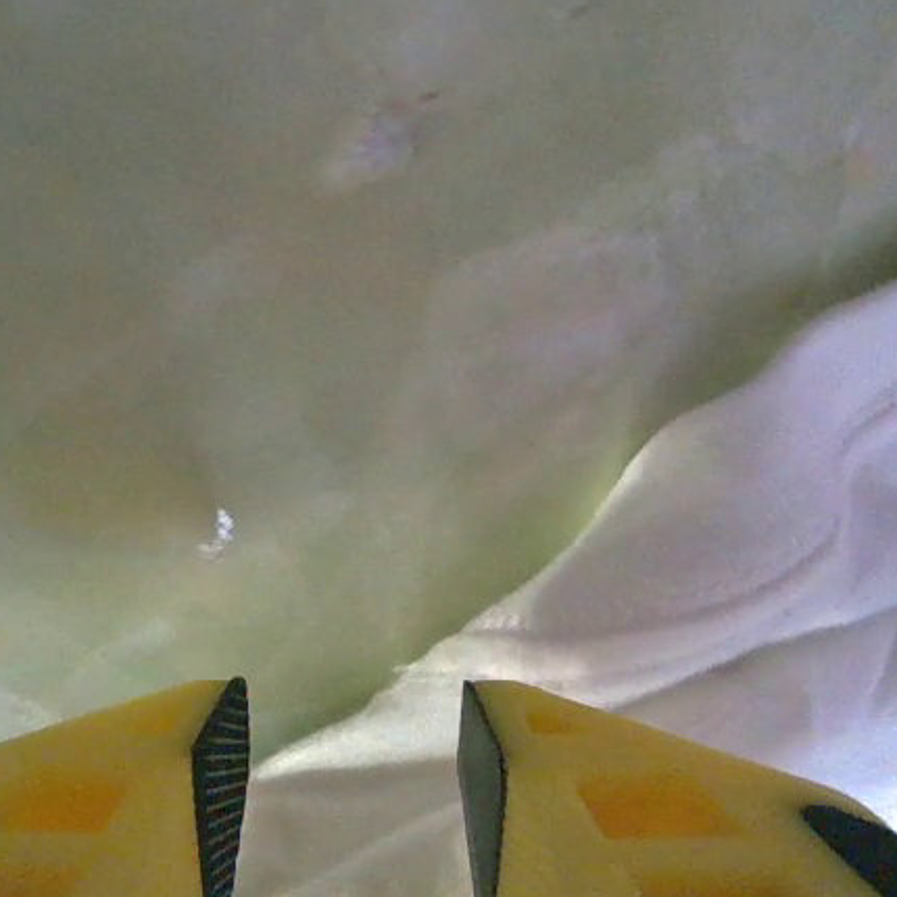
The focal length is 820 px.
For alignment with the white cloth at (785, 591), is a rightward move of the end effector required? Return a boolean. -> True
How far to go forward till I'm level with the white cloth at (785, 591) (centimeters)? Roughly is fine. Digits only. -> 3
